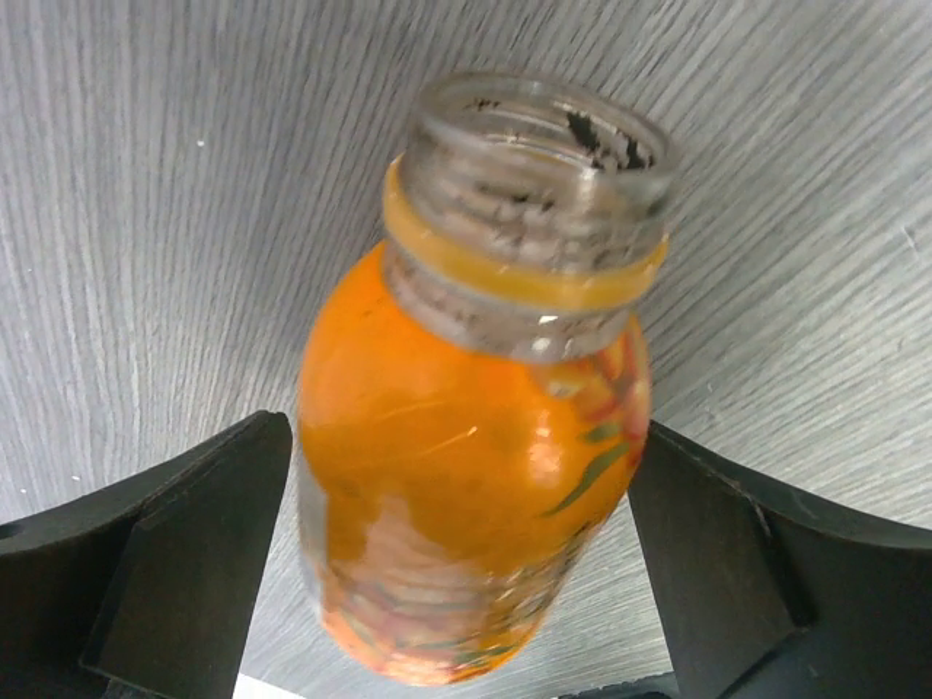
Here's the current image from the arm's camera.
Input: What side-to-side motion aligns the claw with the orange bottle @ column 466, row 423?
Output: 0.3 centimeters right
